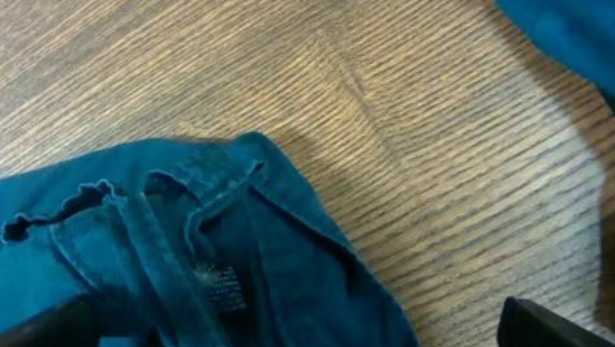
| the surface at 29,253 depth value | 0.100 m |
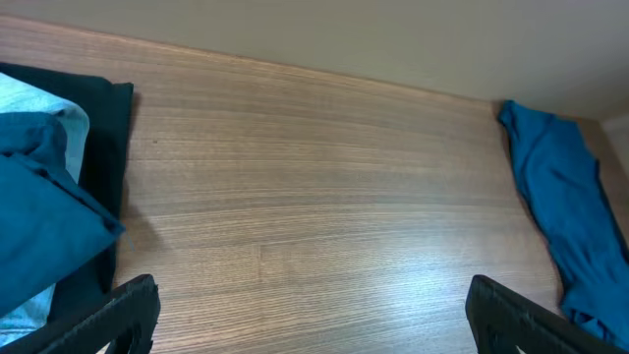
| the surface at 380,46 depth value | 0.489 m |
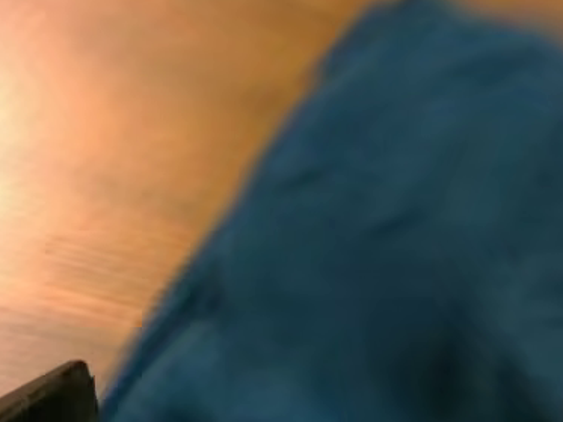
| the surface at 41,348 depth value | 0.181 m |
